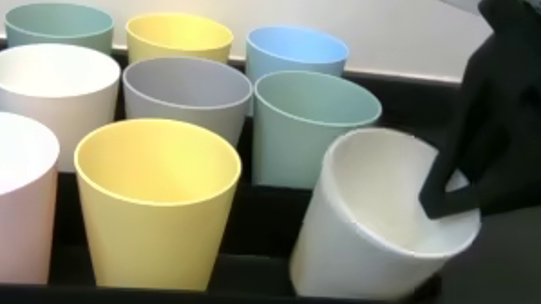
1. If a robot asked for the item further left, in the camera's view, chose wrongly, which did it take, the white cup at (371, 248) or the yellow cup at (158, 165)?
The white cup
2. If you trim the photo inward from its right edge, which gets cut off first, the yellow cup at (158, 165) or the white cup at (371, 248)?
The white cup
